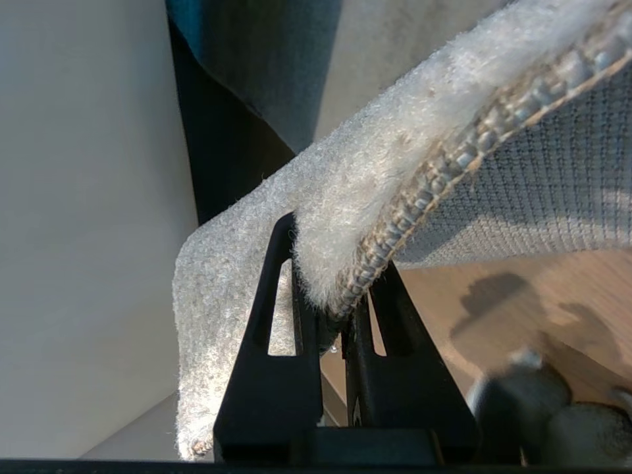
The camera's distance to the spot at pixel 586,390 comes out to 29.3 centimetres.
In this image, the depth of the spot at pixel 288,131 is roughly 45.7 centimetres.
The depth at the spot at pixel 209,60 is 51.3 centimetres.
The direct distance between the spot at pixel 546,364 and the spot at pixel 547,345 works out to 2.0 centimetres.
